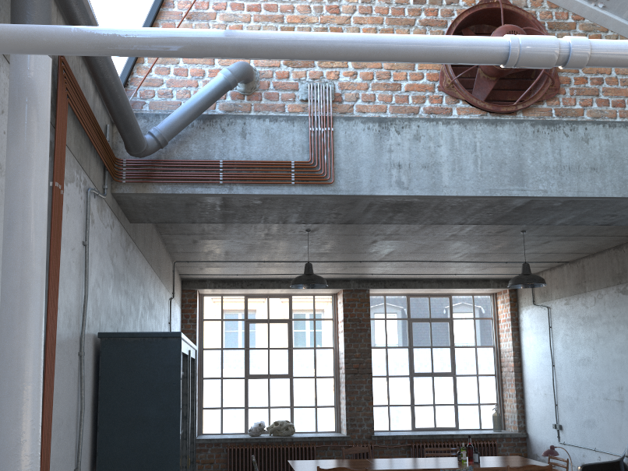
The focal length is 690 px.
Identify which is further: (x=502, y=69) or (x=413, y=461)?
(x=413, y=461)

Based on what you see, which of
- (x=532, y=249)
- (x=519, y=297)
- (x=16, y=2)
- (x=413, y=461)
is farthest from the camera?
(x=519, y=297)

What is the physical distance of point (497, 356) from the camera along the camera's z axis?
1478cm

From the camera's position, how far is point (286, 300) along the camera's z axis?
1454 cm

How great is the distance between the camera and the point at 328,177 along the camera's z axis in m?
5.60

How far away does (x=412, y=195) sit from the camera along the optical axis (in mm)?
5673

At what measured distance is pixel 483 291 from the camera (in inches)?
578

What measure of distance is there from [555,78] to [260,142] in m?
2.64

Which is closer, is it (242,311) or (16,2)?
(16,2)

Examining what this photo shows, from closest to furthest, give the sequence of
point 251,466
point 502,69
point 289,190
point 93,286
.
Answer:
point 93,286, point 289,190, point 502,69, point 251,466

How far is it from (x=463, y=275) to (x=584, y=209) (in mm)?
7402

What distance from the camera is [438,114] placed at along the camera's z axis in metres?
5.96

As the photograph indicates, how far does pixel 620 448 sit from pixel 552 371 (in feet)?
7.46

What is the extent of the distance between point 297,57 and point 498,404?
13503 millimetres

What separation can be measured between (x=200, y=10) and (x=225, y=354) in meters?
9.40

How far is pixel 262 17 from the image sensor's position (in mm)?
5947

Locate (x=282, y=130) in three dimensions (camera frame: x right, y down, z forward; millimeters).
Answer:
(-259, -855, 5653)

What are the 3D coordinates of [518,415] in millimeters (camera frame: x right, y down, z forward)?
(4070, 3590, 13867)

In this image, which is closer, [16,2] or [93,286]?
[16,2]

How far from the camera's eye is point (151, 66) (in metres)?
5.66

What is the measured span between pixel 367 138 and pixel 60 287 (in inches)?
115

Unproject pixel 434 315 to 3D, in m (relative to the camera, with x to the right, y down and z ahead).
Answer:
(2.57, 1.72, 14.87)

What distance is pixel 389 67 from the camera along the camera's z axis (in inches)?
236
